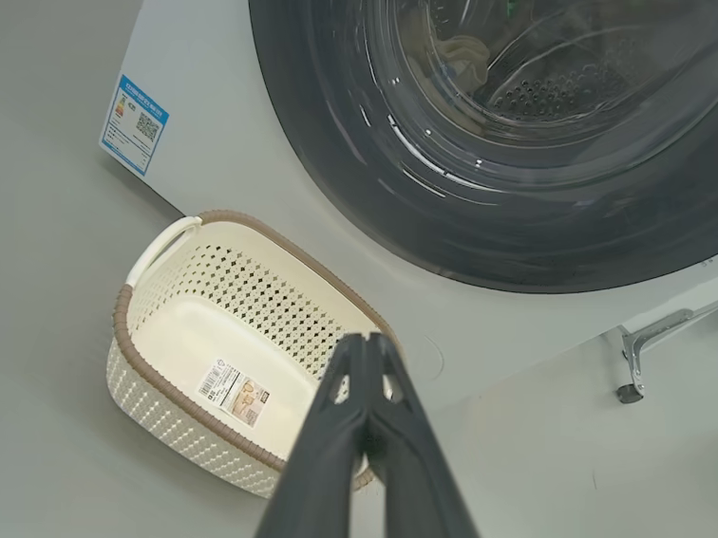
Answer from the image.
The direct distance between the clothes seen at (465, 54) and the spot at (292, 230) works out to 27.4 cm.
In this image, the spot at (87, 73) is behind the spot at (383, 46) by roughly 26.7 cm.
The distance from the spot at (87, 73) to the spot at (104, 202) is 25.7 cm.
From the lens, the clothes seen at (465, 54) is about 44.1 cm away.
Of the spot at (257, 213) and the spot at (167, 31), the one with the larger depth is the spot at (257, 213).
